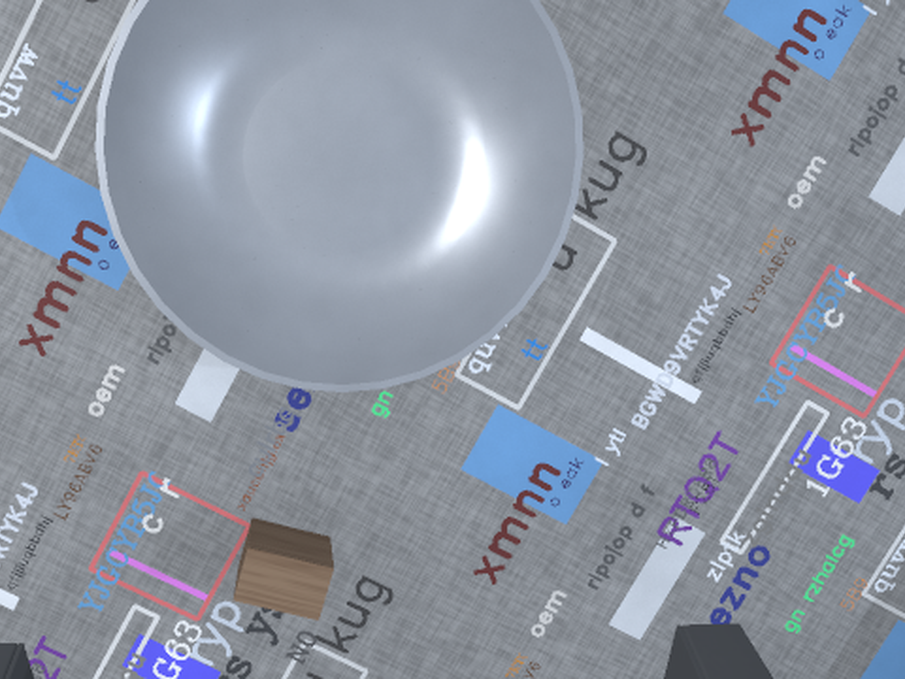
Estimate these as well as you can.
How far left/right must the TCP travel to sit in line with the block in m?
0.024 left

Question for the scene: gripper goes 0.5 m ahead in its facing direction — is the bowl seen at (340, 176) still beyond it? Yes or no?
no

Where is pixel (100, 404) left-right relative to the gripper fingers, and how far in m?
0.105 left

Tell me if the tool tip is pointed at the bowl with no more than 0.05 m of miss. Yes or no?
yes

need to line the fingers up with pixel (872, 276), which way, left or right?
right

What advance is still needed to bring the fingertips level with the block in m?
0.183

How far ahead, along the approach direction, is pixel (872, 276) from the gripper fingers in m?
0.269

